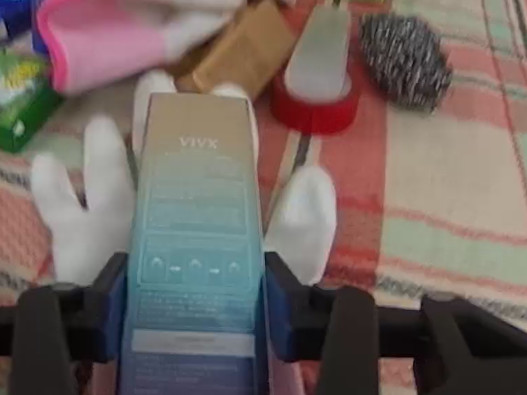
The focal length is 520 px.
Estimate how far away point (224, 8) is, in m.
0.263
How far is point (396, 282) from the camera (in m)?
0.187
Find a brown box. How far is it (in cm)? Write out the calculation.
Position in the image: (254, 47)
Edge pixels: (218, 34), (262, 90)
Size in the image = sqrt((262 - 218)^2 + (90 - 34)^2) = 71 px
True size: about 3.6 cm
Distance = focal length * true size / size in the image = 520 * 3.6 / 71 = 26.4 cm
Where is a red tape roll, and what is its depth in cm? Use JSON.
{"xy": [320, 119], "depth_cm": 24.8}
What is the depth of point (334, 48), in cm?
26.9
